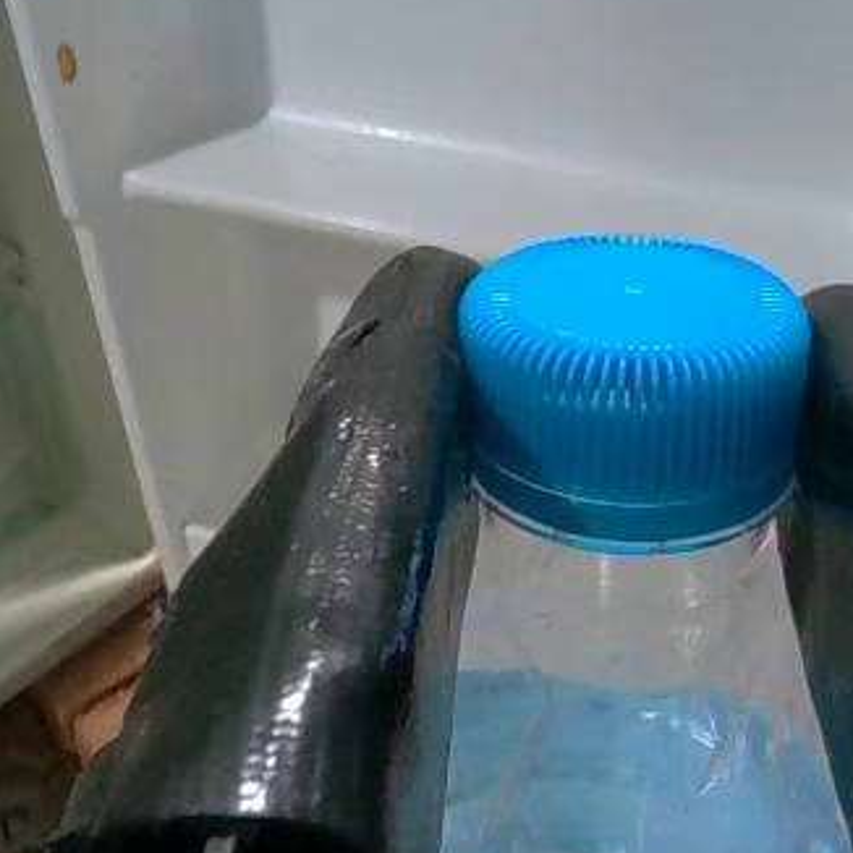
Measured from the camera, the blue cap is 7.7 cm away.
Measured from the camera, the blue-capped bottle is 10.3 cm away.
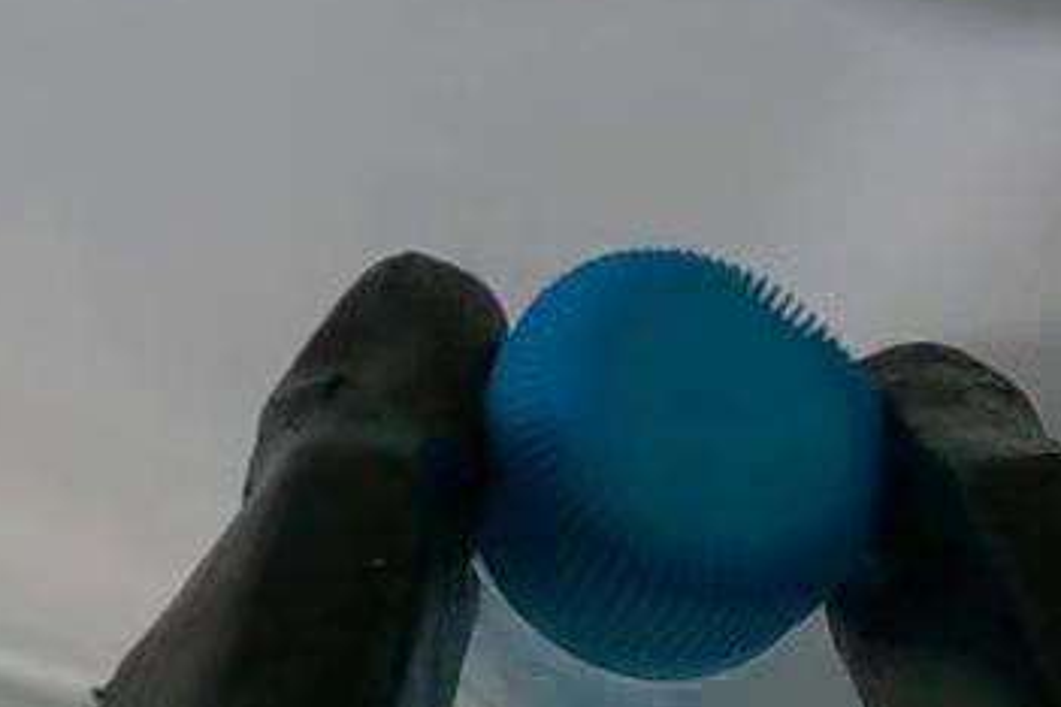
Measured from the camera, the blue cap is 8.2 cm away.
